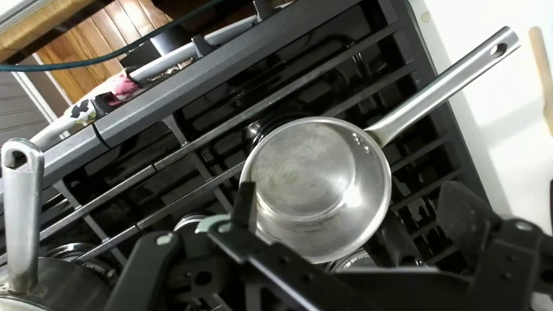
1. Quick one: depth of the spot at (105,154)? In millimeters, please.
Around 426 mm.
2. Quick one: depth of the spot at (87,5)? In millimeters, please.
Around 461 mm.
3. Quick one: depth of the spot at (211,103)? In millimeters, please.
Around 441 mm.
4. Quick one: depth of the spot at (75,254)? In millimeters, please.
Around 488 mm.
